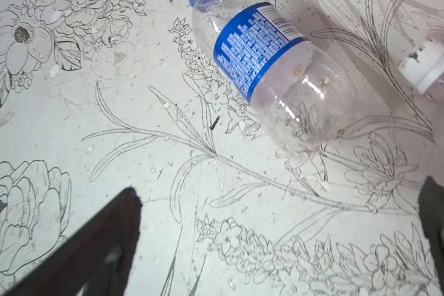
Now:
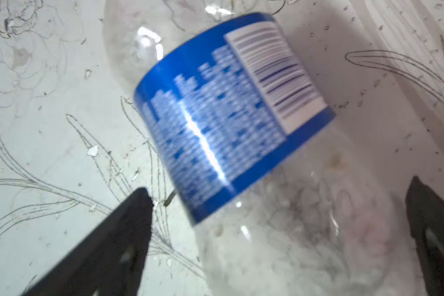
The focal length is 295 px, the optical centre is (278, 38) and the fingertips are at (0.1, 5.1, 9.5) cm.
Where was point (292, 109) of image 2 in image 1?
[290, 33]
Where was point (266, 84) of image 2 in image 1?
[277, 25]
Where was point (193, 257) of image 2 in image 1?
[229, 157]
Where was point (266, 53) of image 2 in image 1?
[275, 16]
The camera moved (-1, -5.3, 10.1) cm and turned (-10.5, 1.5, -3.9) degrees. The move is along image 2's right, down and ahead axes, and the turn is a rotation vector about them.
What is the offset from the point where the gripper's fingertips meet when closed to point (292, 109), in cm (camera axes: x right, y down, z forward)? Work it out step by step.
Match in image 1: (290, 33)
Lens distortion: small
Corrected for the turn = (290, 33) rotated by (10.5, -1.5, 3.9) degrees = (285, -21)
Parallax in y = -21 - 109 = -130 px
Pixels from centre = -21 - 38 = -59 px
Depth = (focal length × move down - pixels from centre × move ahead) / parallax = (295 × (-5.3) - (-59) × 10.1) / (-130) = (-1563.5 - (-595.9)) / (-130) = -967.6 / (-130) = 7.4 cm
Right of the camera ≈ 0.4 cm
Down from the camera ≈ 1.6 cm
From the fingertips = (right, down, depth) - fingertips = (0.4, 1.6, 7.4) - (0.1, 5.1, 9.5) = (0.3, -3.5, -2.1) cm
Would closing now pinch that exact spot? no
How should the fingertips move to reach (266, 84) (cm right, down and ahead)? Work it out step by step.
Match in image 1: (277, 25)
Lens distortion: small
Corrected for the turn = (277, 25) rotated by (10.5, -1.5, 3.9) degrees = (272, -31)
Parallax in y = -31 - 84 = -115 px
Pixels from centre = -31 - 38 = -69 px
Depth = (focal length × move down - pixels from centre × move ahead) / parallax = (295 × (-5.3) - (-69) × 10.1) / (-115) = (-1563.5 - (-696.9)) / (-115) = -866.6 / (-115) = 7.5 cm
Right of the camera = (x - centre x) × depth / focal length = (266 - 278) × 7.5 / 295 = -0.3 cm
Down from the camera = (y - centre y) × depth / focal length = (84 - 38) × 7.5 / 295 = 1.2 cm
From the fingertips = (right, down, depth) - fingertips = (-0.3, 1.2, 7.5) - (0.1, 5.1, 9.5) = (-0.4, -3.9, -2.0) cm
Would closing now pinch that exact spot? no
